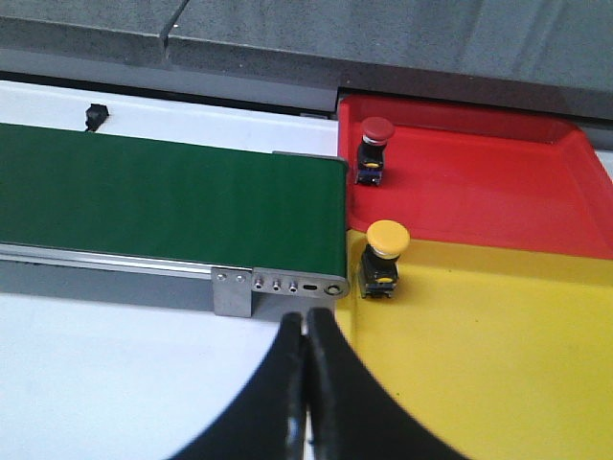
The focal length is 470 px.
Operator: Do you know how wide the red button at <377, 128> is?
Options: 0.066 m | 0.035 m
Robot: 0.035 m
